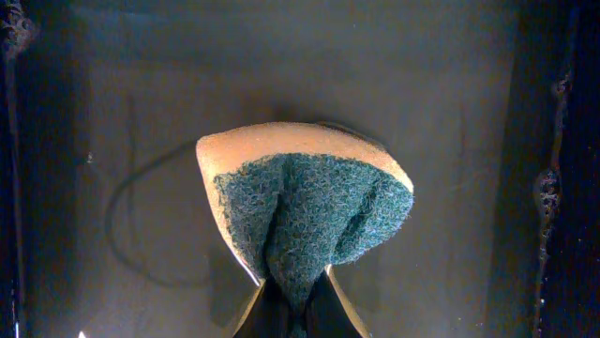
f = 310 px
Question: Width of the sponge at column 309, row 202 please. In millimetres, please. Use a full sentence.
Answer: The real width of the sponge at column 309, row 202 is roughly 46mm.

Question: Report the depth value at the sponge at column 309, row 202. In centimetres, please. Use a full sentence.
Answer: The camera is separated from the sponge at column 309, row 202 by 7.8cm.

